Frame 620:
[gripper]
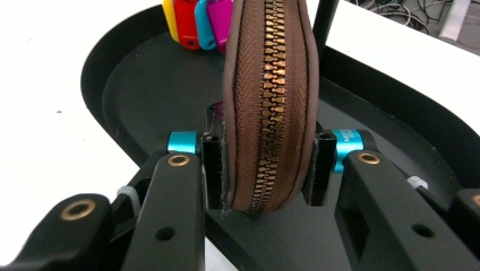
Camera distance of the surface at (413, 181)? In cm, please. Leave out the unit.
7.5
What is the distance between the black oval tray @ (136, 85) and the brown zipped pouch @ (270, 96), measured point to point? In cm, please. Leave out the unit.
17.0
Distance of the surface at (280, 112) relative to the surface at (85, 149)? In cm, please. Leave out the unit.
16.4
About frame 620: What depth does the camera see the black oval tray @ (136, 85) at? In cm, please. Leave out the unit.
21.2
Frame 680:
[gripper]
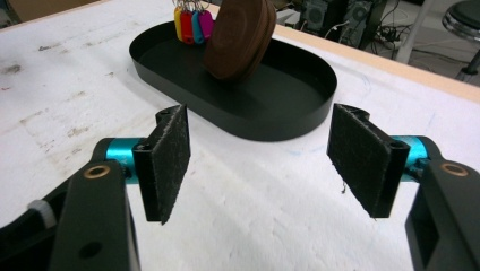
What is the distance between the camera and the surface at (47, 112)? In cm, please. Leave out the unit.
29.5
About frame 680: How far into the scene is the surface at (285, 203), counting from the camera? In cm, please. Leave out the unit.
20.2
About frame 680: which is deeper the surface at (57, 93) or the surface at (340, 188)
surface at (57, 93)
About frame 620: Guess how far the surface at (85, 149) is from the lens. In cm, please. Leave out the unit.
18.1
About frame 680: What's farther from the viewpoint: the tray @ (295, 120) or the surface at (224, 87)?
surface at (224, 87)
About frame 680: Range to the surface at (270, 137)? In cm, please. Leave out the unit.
24.4
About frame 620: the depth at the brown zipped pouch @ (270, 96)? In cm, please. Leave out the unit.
7.8
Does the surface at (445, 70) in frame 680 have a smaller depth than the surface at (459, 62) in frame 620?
No.
